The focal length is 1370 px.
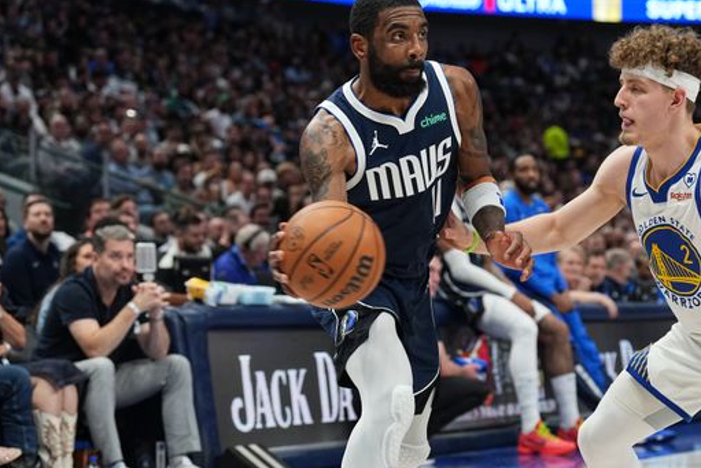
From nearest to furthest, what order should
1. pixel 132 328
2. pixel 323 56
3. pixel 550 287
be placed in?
pixel 132 328, pixel 550 287, pixel 323 56

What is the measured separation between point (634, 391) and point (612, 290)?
799cm

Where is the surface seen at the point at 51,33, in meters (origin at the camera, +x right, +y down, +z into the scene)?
(-4.31, -2.88, 19.98)

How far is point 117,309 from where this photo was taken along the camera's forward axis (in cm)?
771

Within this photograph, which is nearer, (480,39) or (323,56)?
(323,56)

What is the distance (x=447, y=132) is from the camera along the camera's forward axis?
4.69 metres

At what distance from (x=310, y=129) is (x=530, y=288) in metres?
5.71

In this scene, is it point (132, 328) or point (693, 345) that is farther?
point (132, 328)

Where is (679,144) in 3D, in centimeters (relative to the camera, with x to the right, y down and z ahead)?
(109, -30, 451)

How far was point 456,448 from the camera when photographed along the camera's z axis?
31.7ft

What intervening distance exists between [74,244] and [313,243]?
4390mm

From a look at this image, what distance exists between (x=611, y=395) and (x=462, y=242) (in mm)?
766

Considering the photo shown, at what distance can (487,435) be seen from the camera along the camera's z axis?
9967 millimetres

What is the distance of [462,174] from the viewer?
16.0 ft

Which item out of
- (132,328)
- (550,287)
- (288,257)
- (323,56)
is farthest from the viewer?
(323,56)

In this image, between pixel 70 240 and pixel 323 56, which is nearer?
pixel 70 240

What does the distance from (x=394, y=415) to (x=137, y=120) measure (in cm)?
1338

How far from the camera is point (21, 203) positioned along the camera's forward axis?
13.1m

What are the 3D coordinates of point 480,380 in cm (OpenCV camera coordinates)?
(88, 99, 914)

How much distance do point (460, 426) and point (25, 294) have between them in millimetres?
3191

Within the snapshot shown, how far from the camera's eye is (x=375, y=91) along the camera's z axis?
4.56 m

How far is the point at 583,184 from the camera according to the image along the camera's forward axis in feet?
85.1

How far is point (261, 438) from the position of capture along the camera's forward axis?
826 cm
